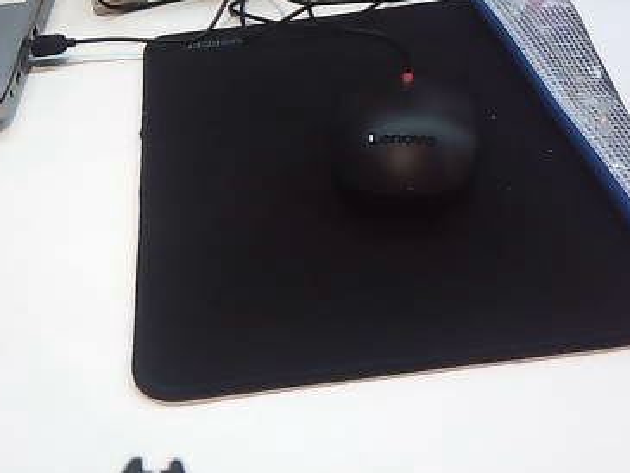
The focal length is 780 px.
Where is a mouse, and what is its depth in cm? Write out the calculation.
Position in the image: (406, 138)
Endpoints: (332, 140), (477, 140)
Size in the image = 477 − 332 = 145 px
Physical size ≈ 5.9 cm
Depth = focal length × physical size / size in the image = 780 × 5.9 / 145 = 31.7 cm
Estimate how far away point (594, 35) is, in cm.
39.8
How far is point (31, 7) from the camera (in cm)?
50.1
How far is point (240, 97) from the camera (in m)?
0.42
